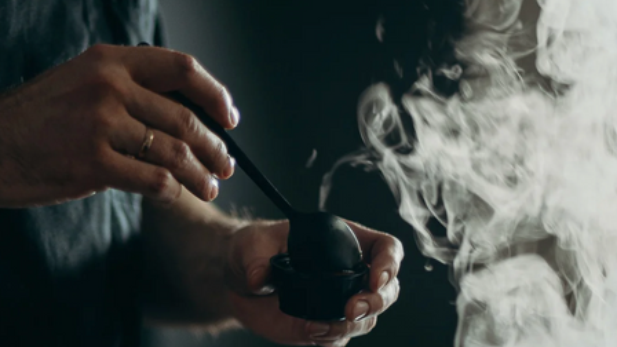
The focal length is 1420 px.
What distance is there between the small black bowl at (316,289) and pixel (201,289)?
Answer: Approx. 278 mm
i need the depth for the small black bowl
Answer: Approx. 979 mm
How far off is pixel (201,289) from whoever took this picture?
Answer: Approx. 1248 mm
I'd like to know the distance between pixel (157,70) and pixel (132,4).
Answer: Approx. 339 mm
